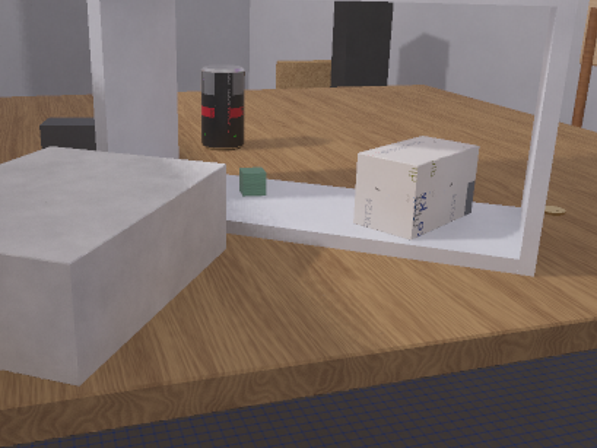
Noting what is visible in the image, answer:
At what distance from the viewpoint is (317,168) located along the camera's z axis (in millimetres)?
981

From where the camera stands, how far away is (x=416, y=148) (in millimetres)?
720

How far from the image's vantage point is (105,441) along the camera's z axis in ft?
4.523

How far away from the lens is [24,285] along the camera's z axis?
426mm

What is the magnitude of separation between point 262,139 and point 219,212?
1.704 feet

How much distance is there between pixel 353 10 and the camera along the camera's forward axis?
2.761 metres

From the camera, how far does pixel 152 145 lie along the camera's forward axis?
82.3 centimetres

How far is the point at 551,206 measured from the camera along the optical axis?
83.4 cm

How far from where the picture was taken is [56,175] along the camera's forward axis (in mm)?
592

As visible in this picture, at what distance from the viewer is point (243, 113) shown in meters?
1.064

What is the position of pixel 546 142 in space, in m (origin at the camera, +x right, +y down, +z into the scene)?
(0.208, -0.069, 0.602)

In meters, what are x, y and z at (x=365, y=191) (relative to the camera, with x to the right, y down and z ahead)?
(0.066, -0.032, 0.698)

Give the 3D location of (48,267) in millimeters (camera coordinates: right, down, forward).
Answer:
(-151, 26, 416)
